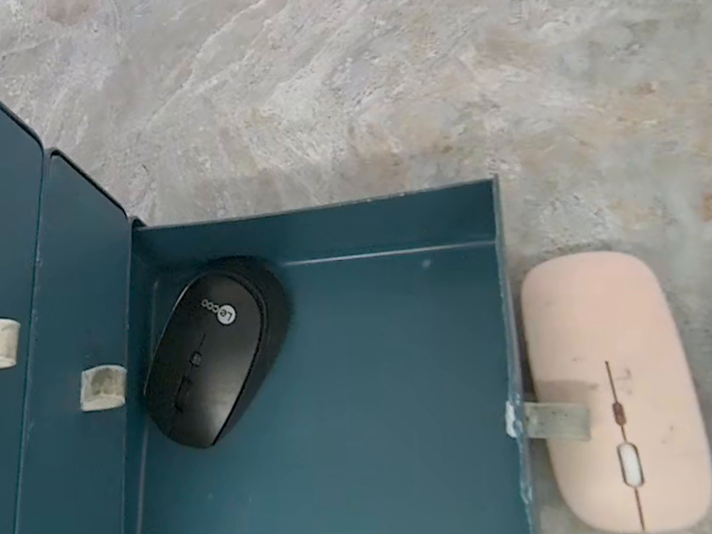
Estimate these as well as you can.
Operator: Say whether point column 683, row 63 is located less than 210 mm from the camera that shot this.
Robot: no
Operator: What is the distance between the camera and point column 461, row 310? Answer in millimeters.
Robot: About 386 mm from the camera.
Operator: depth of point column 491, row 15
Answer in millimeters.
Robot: The camera is 441 mm from point column 491, row 15.
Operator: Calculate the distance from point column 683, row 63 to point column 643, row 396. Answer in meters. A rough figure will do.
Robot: 0.17 m
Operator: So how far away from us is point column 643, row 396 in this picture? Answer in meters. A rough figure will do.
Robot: Close to 0.34 m.
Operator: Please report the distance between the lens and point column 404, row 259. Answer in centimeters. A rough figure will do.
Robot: It's 40 cm away.
